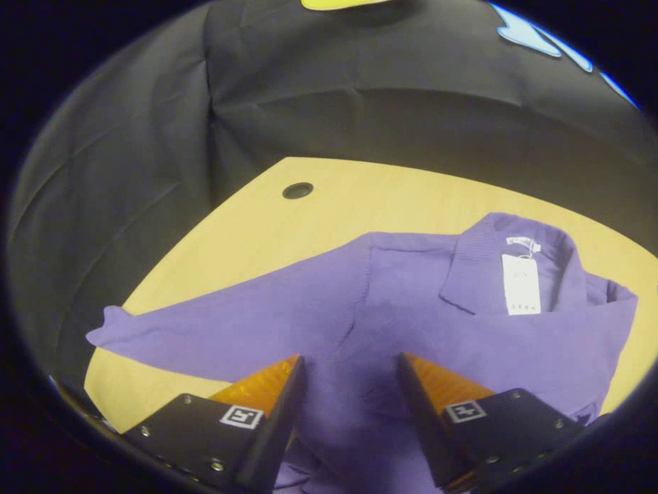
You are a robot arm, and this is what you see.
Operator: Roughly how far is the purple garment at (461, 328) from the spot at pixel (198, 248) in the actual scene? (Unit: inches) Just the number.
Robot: 14.1
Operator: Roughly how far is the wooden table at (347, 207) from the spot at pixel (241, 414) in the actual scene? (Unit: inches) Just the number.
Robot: 12.1
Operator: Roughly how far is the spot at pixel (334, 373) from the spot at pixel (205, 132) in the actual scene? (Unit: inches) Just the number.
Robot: 26.6
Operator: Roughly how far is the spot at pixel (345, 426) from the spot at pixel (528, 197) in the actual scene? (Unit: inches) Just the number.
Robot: 18.6
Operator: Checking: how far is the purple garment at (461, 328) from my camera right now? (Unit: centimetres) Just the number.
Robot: 15.9
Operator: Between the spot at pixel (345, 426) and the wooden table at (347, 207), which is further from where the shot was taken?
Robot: wooden table at (347, 207)
